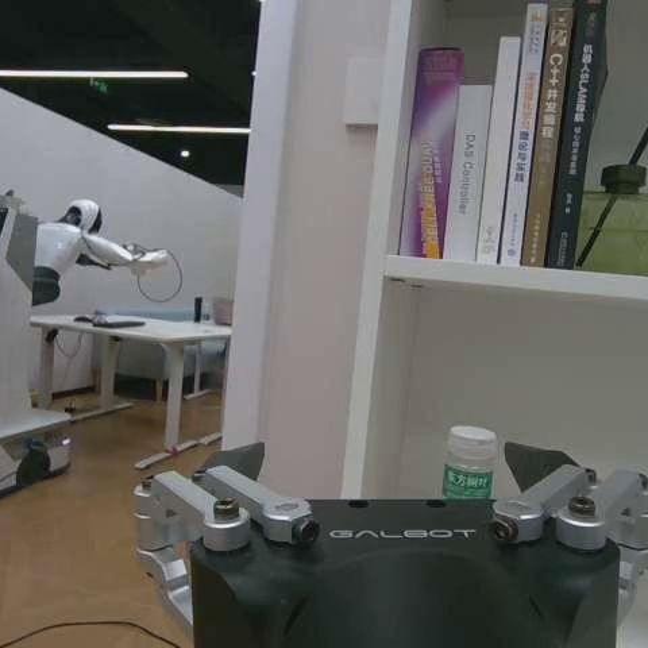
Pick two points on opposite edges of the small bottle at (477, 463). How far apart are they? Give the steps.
Real size: about 4.0 cm
Opposite edges: (446, 460), (494, 466)
Size in pixels = sqrt((494 - 446)^2 + (466 - 460)^2) = 48 px
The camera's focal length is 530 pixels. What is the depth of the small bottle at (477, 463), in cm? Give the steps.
Depth = focal length * real size / size in pixels = 530 * 4.0 / 48 = 44.2 cm
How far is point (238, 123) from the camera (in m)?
6.25
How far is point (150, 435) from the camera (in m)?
3.38
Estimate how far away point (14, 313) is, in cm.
229.6
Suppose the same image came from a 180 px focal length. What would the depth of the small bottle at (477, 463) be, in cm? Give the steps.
Depth = focal length * real size / size in pixels = 180 * 4.0 / 48 = 15.0 cm
